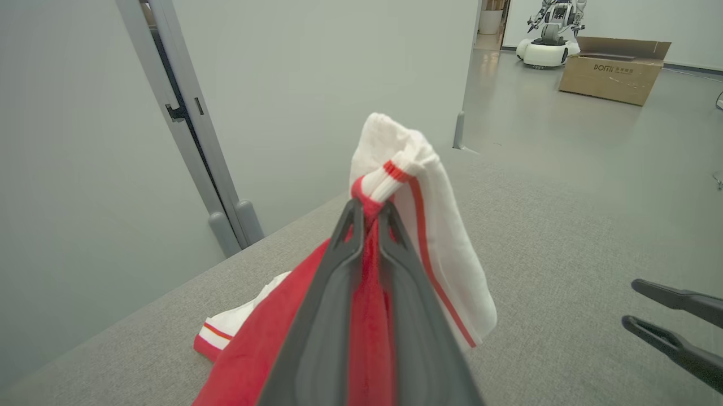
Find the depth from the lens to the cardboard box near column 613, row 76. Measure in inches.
Maybe 87.7 in.

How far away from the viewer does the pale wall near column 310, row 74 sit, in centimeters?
Estimated at 68.2 cm.

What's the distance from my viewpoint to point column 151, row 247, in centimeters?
Maybe 58.7 cm.

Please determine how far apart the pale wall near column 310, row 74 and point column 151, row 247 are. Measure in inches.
roughly 21.3 in

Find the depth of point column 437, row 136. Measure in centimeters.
117.2 cm from the camera.

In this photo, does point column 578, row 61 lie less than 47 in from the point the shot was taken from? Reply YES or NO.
NO

